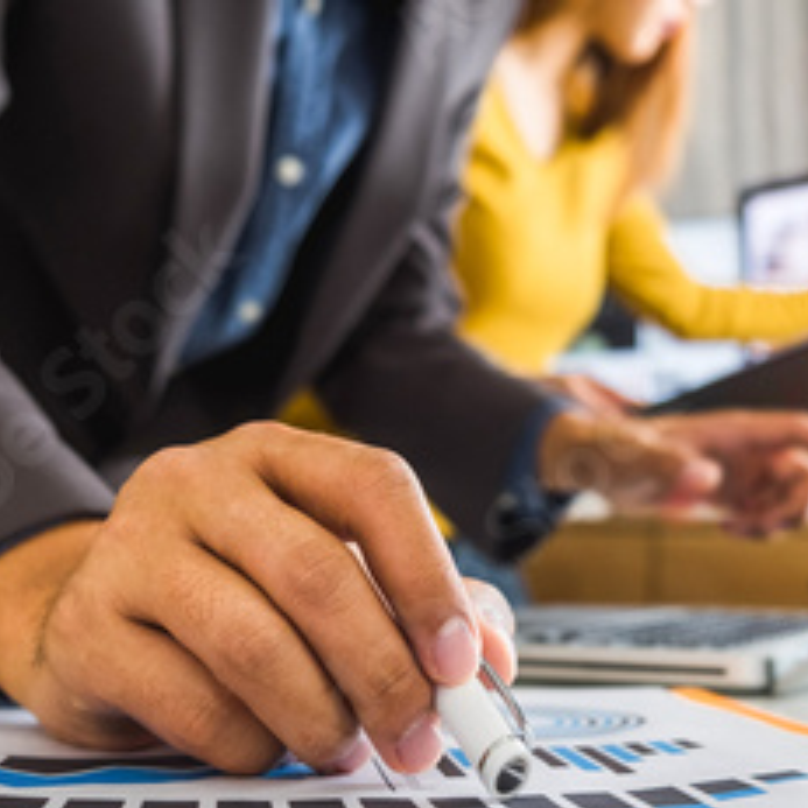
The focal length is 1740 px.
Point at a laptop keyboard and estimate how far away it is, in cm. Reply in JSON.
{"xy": [659, 627], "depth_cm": 96.0}
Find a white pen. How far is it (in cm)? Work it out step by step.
Position in the image: (487, 729)
Edges: (466, 683), (519, 792)
Span in pixels = √((519 − 466)² + (792 − 683)²) = 121 px
Actual span ≈ 4.0 cm
Depth = focal length × actual span ÷ span in pixels = 1740 × 4.0 ÷ 121 = 57.5 cm
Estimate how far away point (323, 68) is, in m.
1.081
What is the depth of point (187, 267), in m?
1.007
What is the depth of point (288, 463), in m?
0.608
